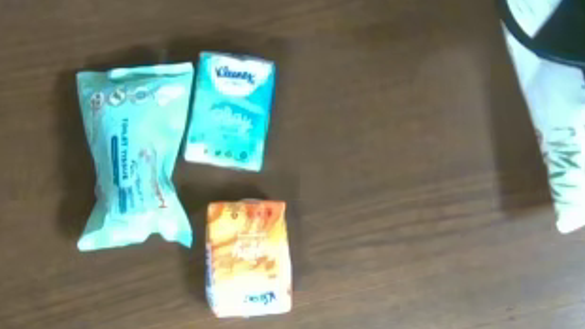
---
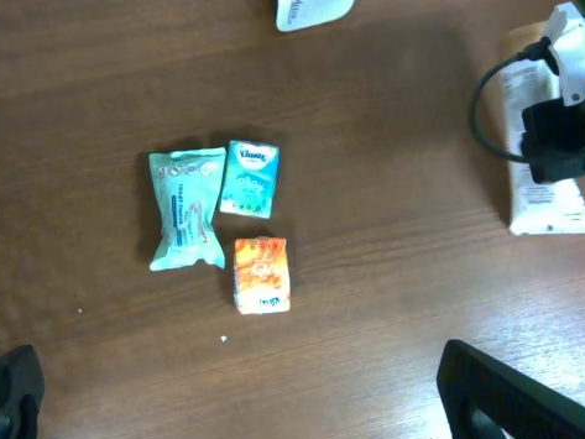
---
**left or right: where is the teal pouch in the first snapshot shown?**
left

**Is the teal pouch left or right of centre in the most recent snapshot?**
left

